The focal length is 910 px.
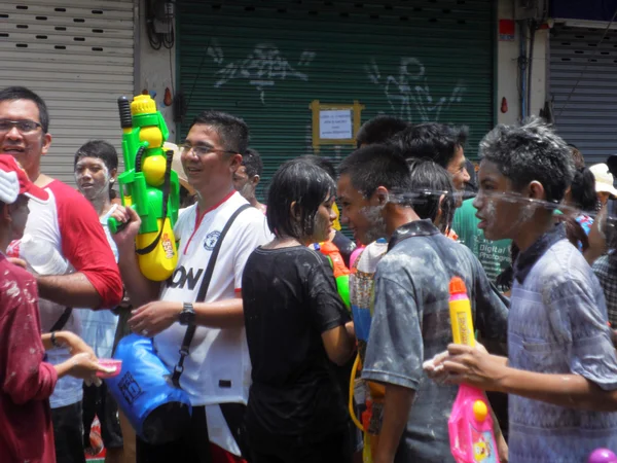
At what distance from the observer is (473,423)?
2717mm

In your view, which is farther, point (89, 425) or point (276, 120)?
point (276, 120)

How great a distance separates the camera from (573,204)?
17.8ft

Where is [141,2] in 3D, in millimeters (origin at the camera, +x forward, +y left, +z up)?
(9328, 1718, 2353)

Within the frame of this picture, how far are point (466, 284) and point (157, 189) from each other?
1639 mm

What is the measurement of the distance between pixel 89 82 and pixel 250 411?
20.3 feet

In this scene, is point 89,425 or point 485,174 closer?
point 485,174

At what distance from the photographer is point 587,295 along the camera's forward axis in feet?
8.34

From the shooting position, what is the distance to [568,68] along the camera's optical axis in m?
11.8

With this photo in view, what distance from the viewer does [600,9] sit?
11.5 metres

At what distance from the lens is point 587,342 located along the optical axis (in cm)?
252

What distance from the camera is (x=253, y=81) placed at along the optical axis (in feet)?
32.9

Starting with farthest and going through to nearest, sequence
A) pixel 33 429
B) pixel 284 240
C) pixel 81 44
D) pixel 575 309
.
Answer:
pixel 81 44
pixel 284 240
pixel 33 429
pixel 575 309

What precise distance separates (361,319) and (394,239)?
461mm

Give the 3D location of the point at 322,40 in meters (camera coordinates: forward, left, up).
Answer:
(10.36, -0.16, 2.18)

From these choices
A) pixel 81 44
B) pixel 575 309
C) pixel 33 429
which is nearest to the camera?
pixel 575 309

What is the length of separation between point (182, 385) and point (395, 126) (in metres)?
2.03

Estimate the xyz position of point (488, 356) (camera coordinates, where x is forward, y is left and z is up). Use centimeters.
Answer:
(257, -51, -35)

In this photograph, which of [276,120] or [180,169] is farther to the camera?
[276,120]

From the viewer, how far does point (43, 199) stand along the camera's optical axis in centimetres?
389

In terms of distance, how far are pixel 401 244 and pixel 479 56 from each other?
8587 mm

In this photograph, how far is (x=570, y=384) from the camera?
251 centimetres

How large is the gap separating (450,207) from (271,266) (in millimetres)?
780
